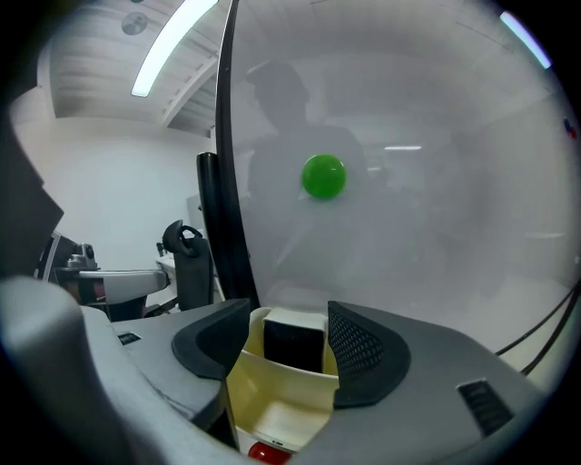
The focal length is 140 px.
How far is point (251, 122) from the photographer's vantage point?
10.0 cm

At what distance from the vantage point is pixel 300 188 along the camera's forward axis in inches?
3.84

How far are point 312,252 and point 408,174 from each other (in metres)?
0.087

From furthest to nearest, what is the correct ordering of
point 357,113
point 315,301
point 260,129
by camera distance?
point 315,301
point 260,129
point 357,113

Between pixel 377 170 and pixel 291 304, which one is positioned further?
pixel 291 304

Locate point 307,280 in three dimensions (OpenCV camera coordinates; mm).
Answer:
(13, 42, 111)

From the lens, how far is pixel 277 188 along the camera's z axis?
104 millimetres

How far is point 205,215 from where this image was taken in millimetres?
120

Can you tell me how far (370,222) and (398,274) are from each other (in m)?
0.046

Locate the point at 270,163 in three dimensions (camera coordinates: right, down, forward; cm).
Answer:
(-1.7, -5.3, 10.2)

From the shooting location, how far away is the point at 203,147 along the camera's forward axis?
210.0 centimetres

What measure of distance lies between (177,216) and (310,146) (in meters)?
2.484

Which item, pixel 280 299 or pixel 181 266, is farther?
pixel 181 266

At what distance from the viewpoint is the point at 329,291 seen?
0.351ft

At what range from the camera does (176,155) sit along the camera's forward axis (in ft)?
5.528

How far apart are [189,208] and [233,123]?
244.4 cm

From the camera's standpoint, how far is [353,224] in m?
0.089
